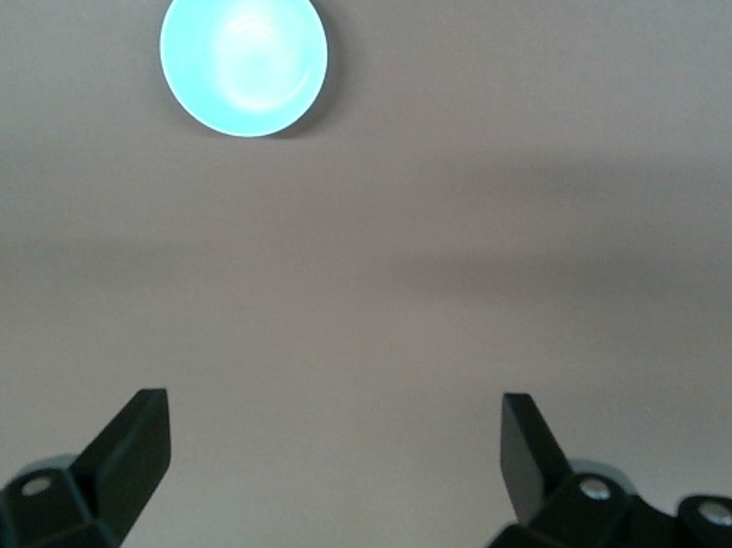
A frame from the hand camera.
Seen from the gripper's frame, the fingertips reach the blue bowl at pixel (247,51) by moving 0.09 meters left, 0.14 meters up and 0.29 meters forward.
